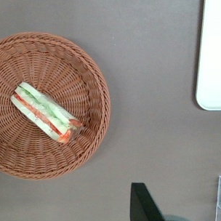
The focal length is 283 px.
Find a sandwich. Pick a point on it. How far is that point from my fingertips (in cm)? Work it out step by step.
Where the fingertips would meet: at (50, 186), depth: about 16.3 cm
Sandwich: at (45, 113), depth: about 50.5 cm
Forward = object depth - fingertip depth = 50.5 - 16.3 = 34.2 cm
Right of the fingertips: about -3.4 cm
Down from the fingertips: about -2.2 cm
Total distance = sqrt(forward^2 + right^2 + down^2) = sqrt(34.2^2 + (-3.4)^2 + (-2.2)^2) = 34.4 cm
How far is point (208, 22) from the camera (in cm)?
57.6
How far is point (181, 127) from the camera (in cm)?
62.1
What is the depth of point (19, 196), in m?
0.64
